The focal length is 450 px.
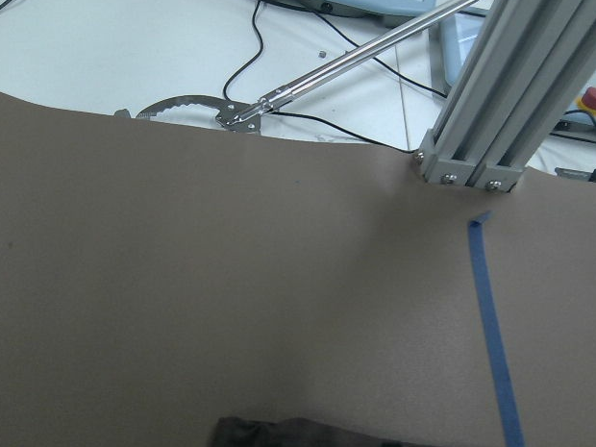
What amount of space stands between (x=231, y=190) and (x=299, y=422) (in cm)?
15.0

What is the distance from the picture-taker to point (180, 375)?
22.0cm

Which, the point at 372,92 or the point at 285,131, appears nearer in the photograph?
the point at 285,131

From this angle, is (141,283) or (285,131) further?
(285,131)

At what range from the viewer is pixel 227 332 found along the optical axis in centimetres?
23.7

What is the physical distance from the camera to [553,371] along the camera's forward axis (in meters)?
0.24

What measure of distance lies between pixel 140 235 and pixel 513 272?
23.2 centimetres

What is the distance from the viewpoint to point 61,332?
22.6 cm

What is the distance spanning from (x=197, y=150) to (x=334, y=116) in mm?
245

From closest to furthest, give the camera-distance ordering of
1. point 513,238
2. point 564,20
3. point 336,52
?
point 564,20 → point 513,238 → point 336,52

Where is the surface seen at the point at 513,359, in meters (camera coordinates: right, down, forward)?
(0.120, 0.076, 0.247)

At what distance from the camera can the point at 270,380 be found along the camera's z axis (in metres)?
0.22

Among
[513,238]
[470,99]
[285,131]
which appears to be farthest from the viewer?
[285,131]

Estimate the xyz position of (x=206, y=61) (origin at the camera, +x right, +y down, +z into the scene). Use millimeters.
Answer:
(-113, -201, 555)

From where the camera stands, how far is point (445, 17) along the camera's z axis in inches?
22.55

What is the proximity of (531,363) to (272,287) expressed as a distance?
0.493 ft

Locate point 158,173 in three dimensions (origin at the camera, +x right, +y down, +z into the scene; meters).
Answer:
(-0.092, -0.033, 0.297)

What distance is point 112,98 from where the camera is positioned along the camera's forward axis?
1.616 ft

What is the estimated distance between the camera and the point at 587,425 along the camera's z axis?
0.752 feet

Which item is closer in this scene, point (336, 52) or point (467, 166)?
point (467, 166)

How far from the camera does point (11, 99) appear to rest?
317 millimetres

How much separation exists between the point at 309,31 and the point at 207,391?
1.770 feet

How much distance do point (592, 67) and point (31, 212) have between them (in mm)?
329
